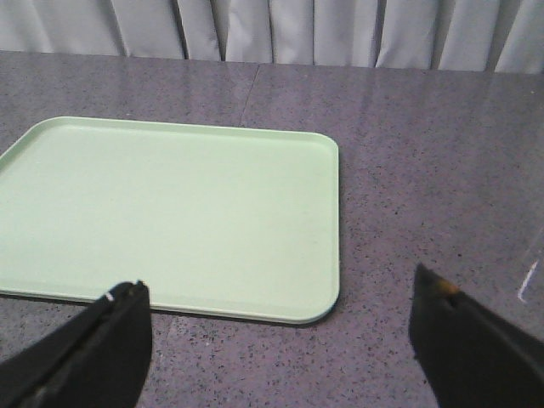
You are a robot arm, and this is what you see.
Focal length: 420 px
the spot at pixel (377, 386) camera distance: 28cm
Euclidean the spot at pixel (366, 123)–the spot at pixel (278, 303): 31cm
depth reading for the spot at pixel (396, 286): 35cm
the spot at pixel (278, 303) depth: 33cm
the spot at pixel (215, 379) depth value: 29cm
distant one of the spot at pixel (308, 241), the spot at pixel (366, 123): The spot at pixel (366, 123)
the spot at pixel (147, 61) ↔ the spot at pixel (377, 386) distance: 61cm
